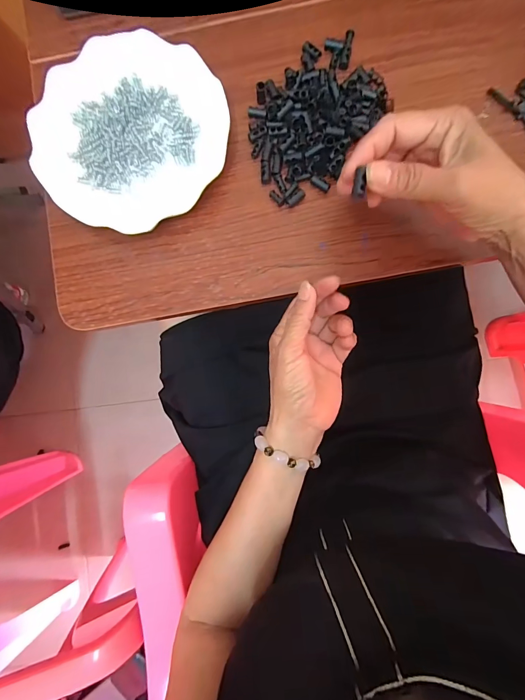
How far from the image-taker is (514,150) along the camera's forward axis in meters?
0.32

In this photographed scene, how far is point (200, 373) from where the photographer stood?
0.41m

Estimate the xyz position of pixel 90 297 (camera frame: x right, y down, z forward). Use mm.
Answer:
(-169, -52, 332)

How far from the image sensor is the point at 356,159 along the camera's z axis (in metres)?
0.23

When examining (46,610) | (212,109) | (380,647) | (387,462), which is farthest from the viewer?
(46,610)

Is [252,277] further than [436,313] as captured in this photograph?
No

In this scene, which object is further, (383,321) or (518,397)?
(518,397)

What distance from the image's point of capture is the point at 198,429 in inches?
16.23

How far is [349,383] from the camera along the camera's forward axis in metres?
0.41

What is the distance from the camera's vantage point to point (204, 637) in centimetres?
28.8

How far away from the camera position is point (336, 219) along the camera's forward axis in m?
0.32

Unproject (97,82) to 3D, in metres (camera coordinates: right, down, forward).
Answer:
(-0.158, -0.256, 0.325)

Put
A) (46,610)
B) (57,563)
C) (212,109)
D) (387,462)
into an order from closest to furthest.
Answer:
1. (212,109)
2. (387,462)
3. (46,610)
4. (57,563)

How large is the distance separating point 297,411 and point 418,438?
19.4 cm

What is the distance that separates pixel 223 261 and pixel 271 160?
10.6cm

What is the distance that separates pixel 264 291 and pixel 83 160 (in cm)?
21.4

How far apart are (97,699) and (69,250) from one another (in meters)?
0.59

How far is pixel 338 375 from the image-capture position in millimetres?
323

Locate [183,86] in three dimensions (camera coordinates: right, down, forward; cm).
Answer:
(-7.6, -25.2, 32.4)

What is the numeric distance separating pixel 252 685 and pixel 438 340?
14.09 inches

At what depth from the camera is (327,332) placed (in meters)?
0.32

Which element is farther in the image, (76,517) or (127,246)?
(76,517)

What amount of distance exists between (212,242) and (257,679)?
1.074 feet
